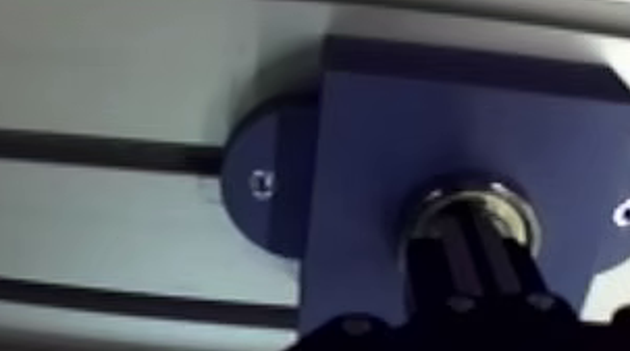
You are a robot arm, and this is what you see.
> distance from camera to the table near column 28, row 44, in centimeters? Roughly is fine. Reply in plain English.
The scene depth at the table near column 28, row 44 is 19 cm.
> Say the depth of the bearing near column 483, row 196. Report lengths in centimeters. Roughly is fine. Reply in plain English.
From where the picture was taken, the bearing near column 483, row 196 is about 18 cm away.
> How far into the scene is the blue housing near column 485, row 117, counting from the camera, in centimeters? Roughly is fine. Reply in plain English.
In camera coordinates, the blue housing near column 485, row 117 has a depth of 18 cm.
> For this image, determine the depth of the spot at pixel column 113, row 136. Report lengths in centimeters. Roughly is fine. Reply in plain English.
The distance between the lens and the spot at pixel column 113, row 136 is 21 cm.
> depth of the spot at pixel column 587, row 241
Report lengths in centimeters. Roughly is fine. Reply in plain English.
The distance between the lens and the spot at pixel column 587, row 241 is 19 cm.
